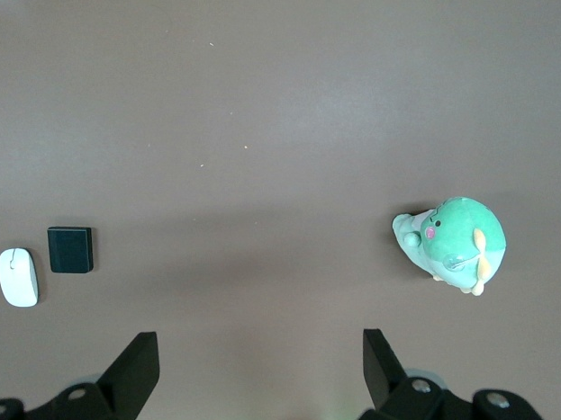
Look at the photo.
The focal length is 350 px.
<question>The mouse near (18,277) is further than the plush toy near (462,241) by how much?</question>
<answer>20cm</answer>
<question>What's the camera depth reading for the phone near (69,249)?</question>
<answer>62cm</answer>
<question>how far past the spot at pixel (131,392) is the spot at pixel (392,37), depth-wise</question>
<answer>43cm</answer>
<question>How far away does the spot at pixel (131,155) sit from the point where this was shot?</question>
<answer>61cm</answer>
